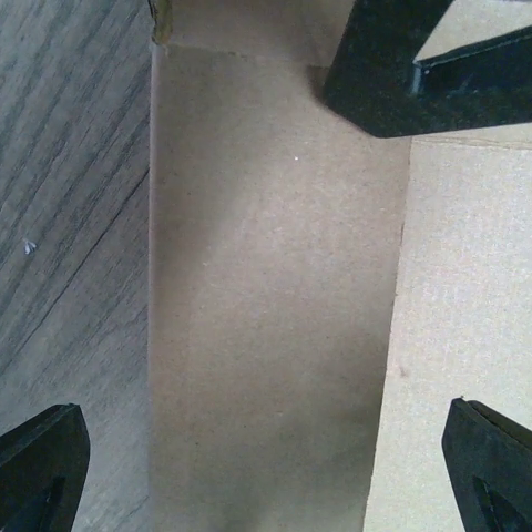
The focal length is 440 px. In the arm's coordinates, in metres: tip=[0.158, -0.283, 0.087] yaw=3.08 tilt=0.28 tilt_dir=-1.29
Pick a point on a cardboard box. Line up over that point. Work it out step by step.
Cardboard box: pixel (279, 211)
Spot straight below the gripper: (266, 428)
Offset right in the picture: about 0.004 m
Offset up in the picture: about 0.047 m
Picture right, in the arm's axes = (cos(yaw), sin(yaw)) = (cos(3.08), sin(3.08)) = (-0.998, 0.062)
Picture up, in the arm's axes = (-sin(yaw), cos(yaw)) = (-0.062, -0.998)
Move = offset right * picture right + offset up * picture up = 0.004 * (-0.998, 0.062) + 0.047 * (-0.062, -0.998) = (-0.007, -0.047) m
Target = tip + move = (0.158, -0.283) + (-0.007, -0.047) = (0.151, -0.330) m
Length of the move = sqrt((-0.007)^2 + (-0.047)^2) = 0.048 m
Already lined up (within 0.02 m)? 0.048 >= 0.02, so no
